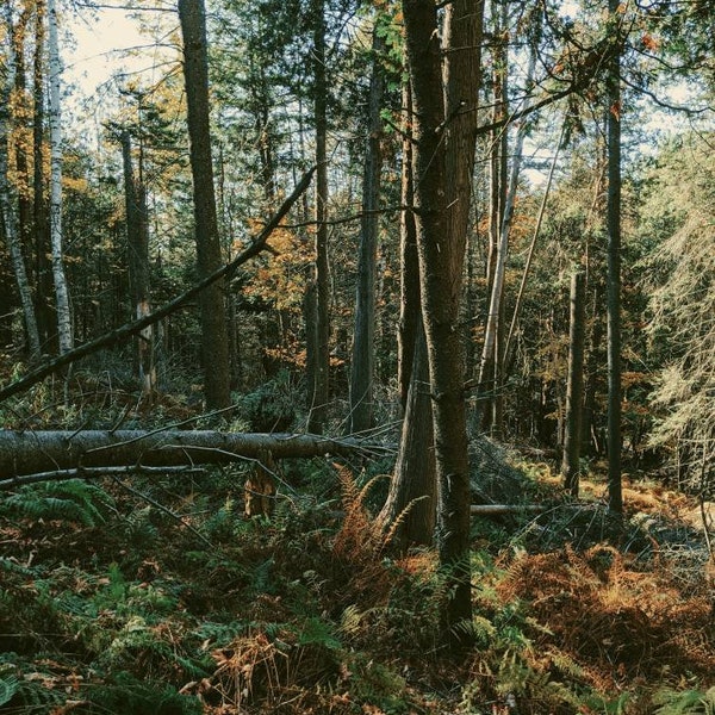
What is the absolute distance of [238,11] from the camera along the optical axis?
490 inches

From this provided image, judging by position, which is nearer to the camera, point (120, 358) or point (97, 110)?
point (97, 110)

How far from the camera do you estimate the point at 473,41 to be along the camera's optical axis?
4.56 meters

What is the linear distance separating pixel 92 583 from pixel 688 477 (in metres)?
15.7

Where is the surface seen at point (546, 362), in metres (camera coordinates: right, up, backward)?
(7.51, -0.21, -21.00)

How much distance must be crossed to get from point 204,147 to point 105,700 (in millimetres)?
8128

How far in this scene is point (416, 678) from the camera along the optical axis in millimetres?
3242

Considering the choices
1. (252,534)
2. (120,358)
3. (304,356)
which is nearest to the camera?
(252,534)

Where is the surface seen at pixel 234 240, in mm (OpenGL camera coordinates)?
(-4533, 4314, -19422)

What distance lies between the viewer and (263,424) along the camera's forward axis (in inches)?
341

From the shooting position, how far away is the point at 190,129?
857 centimetres

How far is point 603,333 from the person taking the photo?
21062 mm

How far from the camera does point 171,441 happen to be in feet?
15.7

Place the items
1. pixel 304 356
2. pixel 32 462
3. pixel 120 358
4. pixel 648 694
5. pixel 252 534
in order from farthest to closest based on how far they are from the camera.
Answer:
pixel 304 356
pixel 120 358
pixel 252 534
pixel 32 462
pixel 648 694

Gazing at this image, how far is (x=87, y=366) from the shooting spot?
15.2 metres

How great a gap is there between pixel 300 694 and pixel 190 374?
1809 centimetres

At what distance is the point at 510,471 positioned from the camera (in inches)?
347

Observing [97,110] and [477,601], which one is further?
[97,110]

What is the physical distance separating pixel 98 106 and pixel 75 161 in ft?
45.1

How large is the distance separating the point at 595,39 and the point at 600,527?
5.92 meters

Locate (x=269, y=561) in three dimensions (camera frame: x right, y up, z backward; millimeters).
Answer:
(-669, -1561, -4035)

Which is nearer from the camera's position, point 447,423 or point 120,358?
point 447,423

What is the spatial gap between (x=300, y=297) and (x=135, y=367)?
6366 mm
